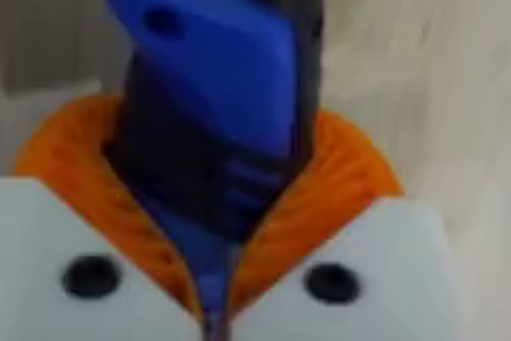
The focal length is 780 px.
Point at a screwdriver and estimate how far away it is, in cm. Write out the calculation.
Pixel: (213, 77)
Edges: (111, 142), (310, 142)
Size in pixels = 310 - 111 = 199 px
Actual size ~ 4.5 cm
Distance from the camera = focal length * actual size / size in pixels = 780 * 4.5 / 199 = 17.6 cm
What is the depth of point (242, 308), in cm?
14.1
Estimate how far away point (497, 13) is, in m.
0.233
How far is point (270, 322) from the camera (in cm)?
13.6
